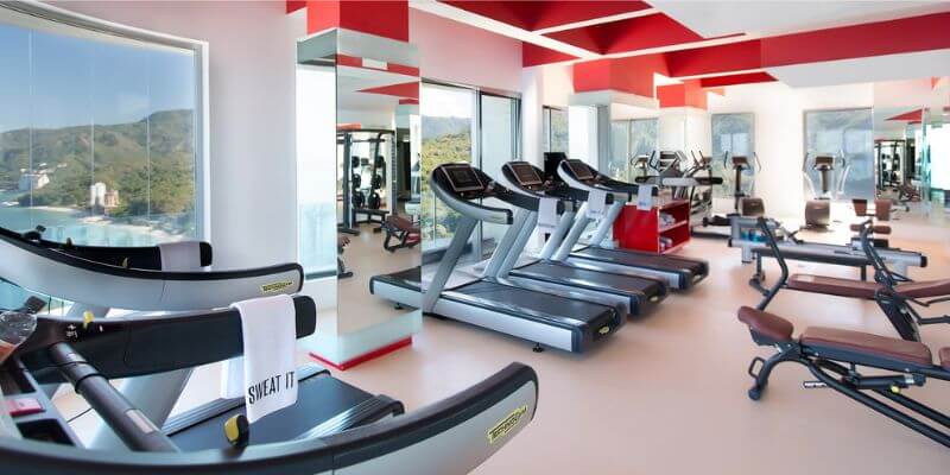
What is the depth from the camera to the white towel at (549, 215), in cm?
477.0
